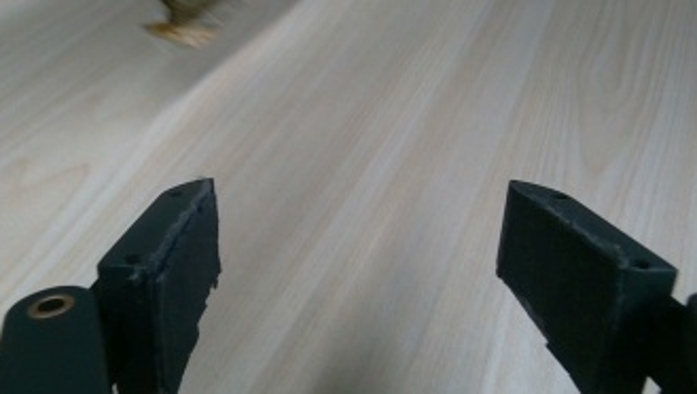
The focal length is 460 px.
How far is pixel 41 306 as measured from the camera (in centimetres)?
6.6

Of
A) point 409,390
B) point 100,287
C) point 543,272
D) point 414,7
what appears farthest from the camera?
point 414,7

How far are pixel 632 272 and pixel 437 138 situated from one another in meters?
0.12

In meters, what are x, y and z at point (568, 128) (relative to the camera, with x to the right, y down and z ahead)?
(0.092, -0.029, 0.197)

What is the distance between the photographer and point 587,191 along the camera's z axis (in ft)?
0.59

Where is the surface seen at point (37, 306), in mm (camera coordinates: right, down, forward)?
(-46, 16, 65)

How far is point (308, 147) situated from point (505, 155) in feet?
0.26

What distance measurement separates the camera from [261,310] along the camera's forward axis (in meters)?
0.14

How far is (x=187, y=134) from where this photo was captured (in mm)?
175

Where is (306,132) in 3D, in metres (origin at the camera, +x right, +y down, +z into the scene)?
(-0.017, -0.026, 0.182)

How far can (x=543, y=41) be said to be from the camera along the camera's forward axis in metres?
0.23

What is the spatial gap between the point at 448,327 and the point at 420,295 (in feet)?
0.04

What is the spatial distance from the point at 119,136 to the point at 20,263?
5.7 cm

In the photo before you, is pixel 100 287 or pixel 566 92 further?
pixel 566 92

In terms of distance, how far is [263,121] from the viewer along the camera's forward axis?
0.18m

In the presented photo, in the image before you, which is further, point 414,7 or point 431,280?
point 414,7

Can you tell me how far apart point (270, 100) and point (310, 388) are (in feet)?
0.37

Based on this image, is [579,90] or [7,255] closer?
[7,255]

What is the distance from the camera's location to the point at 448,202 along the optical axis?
17.1 cm

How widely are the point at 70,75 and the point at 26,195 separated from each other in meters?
0.06

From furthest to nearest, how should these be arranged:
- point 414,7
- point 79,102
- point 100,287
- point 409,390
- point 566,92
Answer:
point 414,7 > point 566,92 > point 79,102 > point 409,390 > point 100,287

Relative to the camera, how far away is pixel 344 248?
0.513ft

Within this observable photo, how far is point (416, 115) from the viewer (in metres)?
0.19
